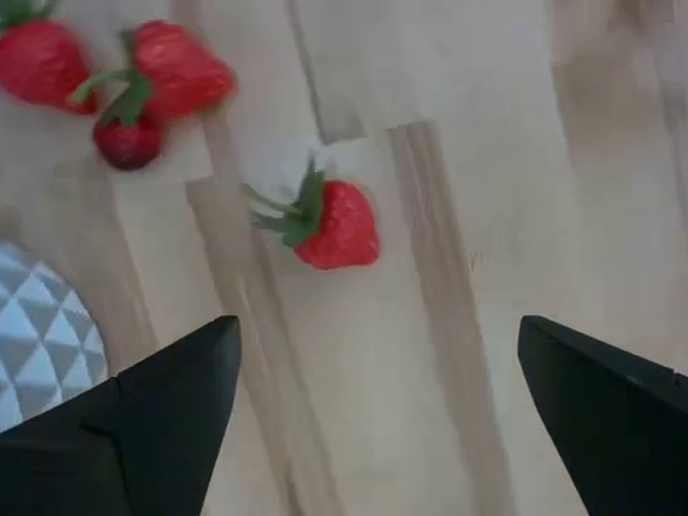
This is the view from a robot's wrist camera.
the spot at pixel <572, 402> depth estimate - 0.087 m
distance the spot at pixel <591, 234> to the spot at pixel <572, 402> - 0.106 m
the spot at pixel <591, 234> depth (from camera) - 0.173 m
